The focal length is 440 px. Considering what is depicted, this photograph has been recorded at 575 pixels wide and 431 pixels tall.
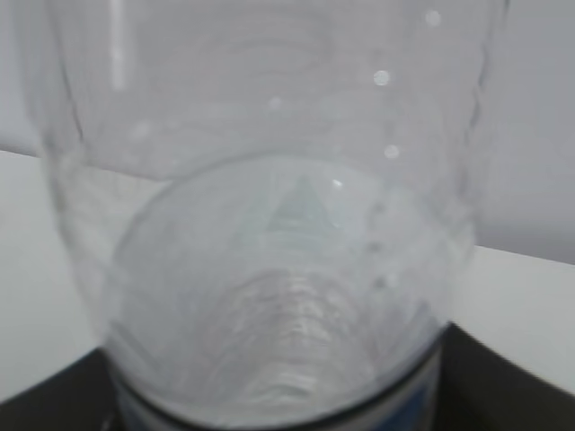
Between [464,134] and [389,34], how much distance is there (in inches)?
4.06

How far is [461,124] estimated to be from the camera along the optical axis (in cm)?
37.1

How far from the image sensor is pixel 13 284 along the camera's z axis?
0.34 m

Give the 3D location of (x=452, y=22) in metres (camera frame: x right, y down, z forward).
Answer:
(0.120, -0.130, 0.328)

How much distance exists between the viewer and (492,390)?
6.5 centimetres

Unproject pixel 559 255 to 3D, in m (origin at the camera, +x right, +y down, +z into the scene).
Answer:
(0.224, 0.047, 0.369)

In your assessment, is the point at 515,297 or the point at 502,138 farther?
the point at 502,138

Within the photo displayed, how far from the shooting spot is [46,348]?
280 mm

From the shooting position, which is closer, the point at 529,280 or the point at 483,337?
the point at 483,337

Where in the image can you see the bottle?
(287, 225)

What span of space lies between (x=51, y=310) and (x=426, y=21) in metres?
0.34

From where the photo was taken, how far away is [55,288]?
1.082 ft

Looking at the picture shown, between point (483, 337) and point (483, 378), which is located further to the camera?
point (483, 337)

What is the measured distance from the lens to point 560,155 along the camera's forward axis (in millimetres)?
331

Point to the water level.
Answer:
(287,269)

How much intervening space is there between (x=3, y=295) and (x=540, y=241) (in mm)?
422

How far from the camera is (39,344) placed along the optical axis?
11.15 inches

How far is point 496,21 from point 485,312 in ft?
0.64

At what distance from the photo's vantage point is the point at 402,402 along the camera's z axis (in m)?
0.09
